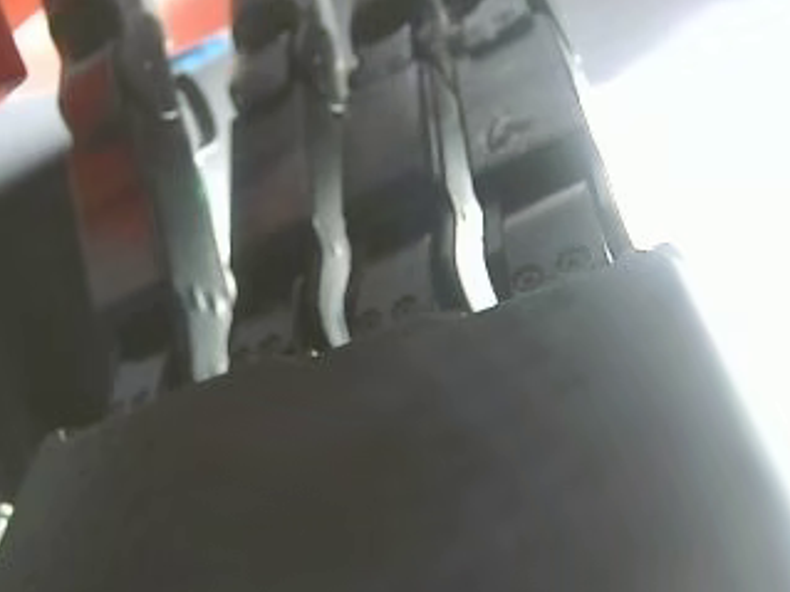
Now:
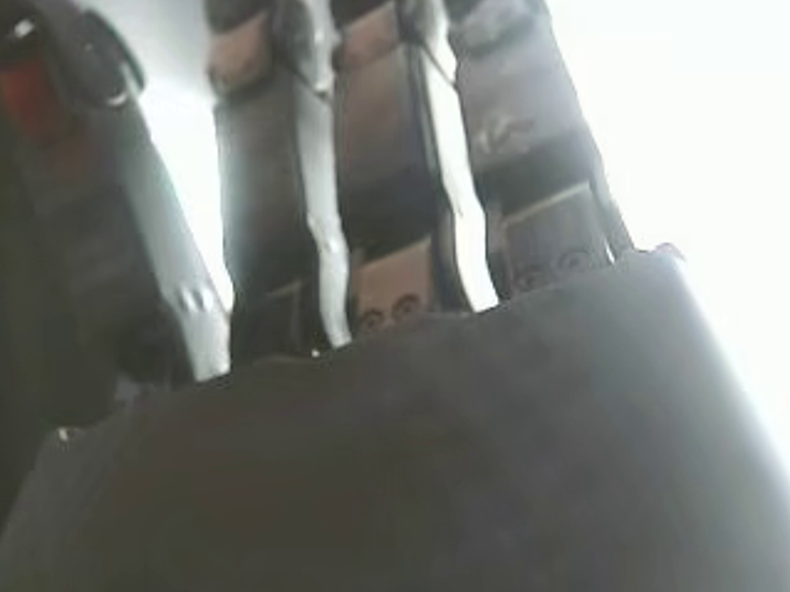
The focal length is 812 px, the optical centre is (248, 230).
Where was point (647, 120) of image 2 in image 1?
[733, 192]
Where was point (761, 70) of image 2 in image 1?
out of view
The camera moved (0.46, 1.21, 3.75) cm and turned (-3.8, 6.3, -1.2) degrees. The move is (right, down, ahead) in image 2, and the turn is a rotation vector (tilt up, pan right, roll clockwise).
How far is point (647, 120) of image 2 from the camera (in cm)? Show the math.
Same point in image 1: (733, 192)
Lens distortion: small
Corrected for the turn = (733, 192) rotated by (3.8, -6.3, 1.2) degrees = (622, 150)
Parallax in y = 150 − 120 = 30 px
Pixels from centre = 150 − 230 = -80 px
Depth = (focal length × move down − pixels from centre × move ahead) ÷ parallax = (812 × 1.21 − (-80) × 3.75) ÷ 30 = (982.52 − (-300)) ÷ 30 = 1282.52 ÷ 30 = 42.8 cm
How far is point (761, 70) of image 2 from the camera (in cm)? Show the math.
Same point in image 1: out of view, so can't triangulate
Depth ≈ 38.5 cm
